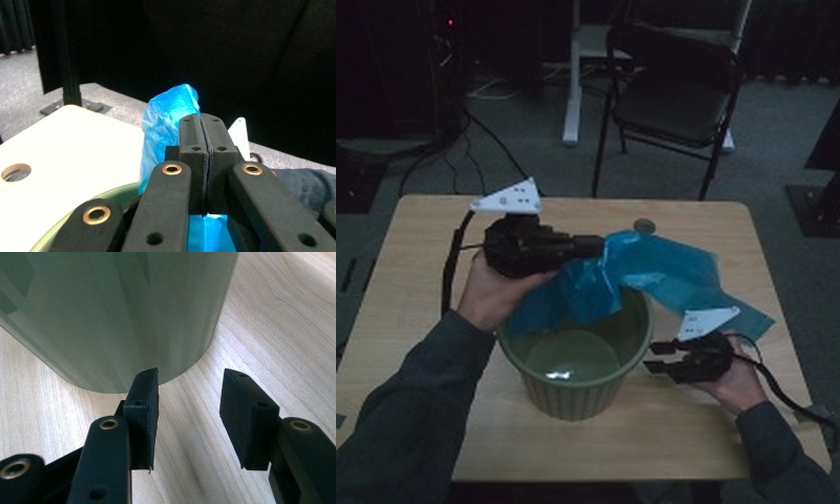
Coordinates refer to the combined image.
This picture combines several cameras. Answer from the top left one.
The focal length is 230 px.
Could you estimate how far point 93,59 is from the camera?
4.943ft

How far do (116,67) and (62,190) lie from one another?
118.7cm

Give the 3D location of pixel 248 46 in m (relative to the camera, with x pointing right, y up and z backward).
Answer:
(0.402, 0.396, -1.119)

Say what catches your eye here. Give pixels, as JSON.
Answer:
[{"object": "bag", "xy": [165, 126]}]

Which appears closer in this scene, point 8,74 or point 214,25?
point 214,25

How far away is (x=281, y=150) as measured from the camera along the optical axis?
1.380m

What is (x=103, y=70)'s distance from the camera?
1543mm

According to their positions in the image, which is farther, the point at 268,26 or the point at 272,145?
the point at 272,145

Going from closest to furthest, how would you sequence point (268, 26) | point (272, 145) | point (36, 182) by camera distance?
point (36, 182)
point (268, 26)
point (272, 145)

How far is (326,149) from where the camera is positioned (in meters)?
1.276

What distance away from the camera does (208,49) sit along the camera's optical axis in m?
1.197

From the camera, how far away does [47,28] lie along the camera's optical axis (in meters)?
1.280

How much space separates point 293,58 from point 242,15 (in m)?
0.323

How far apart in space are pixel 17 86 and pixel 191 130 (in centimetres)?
210.1

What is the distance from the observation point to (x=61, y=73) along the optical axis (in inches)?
56.40

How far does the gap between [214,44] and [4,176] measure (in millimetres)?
1054

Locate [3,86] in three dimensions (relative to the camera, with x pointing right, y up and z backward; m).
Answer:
(-1.252, 0.301, -1.783)

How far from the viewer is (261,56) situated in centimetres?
111.6
